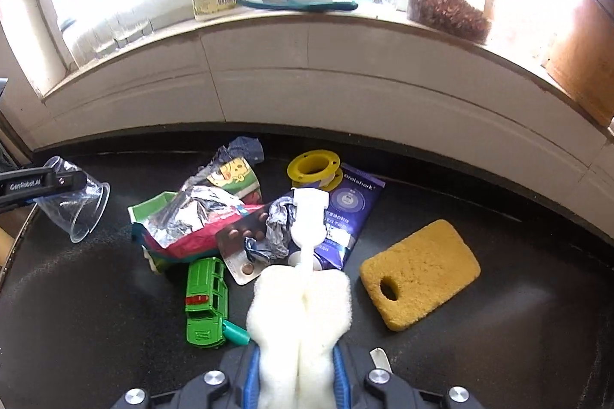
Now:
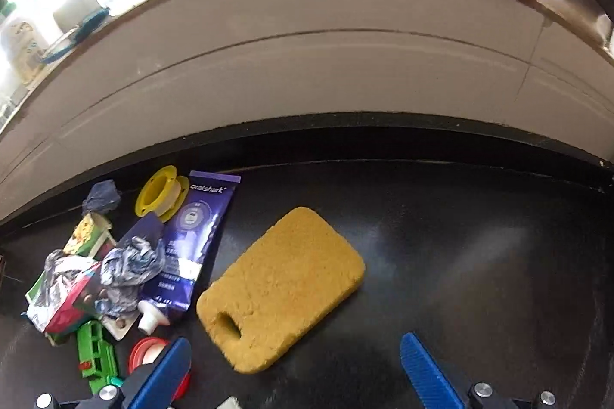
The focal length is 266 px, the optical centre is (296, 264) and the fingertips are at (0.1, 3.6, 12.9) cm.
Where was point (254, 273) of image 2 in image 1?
[416, 254]
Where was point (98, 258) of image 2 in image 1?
[246, 202]
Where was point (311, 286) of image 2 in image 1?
[453, 273]
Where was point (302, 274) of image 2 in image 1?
[448, 264]
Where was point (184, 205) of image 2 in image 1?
[338, 187]
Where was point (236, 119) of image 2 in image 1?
[399, 139]
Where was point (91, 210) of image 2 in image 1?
[240, 157]
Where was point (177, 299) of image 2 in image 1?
[331, 259]
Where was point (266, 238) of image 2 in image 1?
[422, 232]
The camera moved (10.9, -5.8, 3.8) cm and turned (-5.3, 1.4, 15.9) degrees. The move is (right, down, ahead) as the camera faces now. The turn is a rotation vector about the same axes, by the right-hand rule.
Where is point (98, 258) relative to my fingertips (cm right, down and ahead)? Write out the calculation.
Same point in image 1: (246, 202)
Lens distortion: too large to triangulate
Depth by eye: about 19.0 cm
Right of the camera: about -17.9 cm
Down from the camera: about -0.5 cm
From the fingertips = (right, down, depth) - fingertips = (-17.9, -0.5, 19.0) - (0.1, 3.6, 12.9) = (-18.0, -4.1, 6.1) cm
Between the fingers? no
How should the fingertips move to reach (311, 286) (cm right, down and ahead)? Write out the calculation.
Same point in image 1: (453, 273)
Lens distortion: too large to triangulate
Depth by eye: about 15.4 cm
Right of the camera = (x - centre x) * depth / focal length = (311 - 296) * 15.4 / 266 = 0.9 cm
Down from the camera = (y - centre y) * depth / focal length = (286 - 264) * 15.4 / 266 = 1.3 cm
From the fingertips = (right, down, depth) - fingertips = (0.9, 1.3, 15.4) - (0.1, 3.6, 12.9) = (0.8, -2.3, 2.5) cm
Between the fingers? no
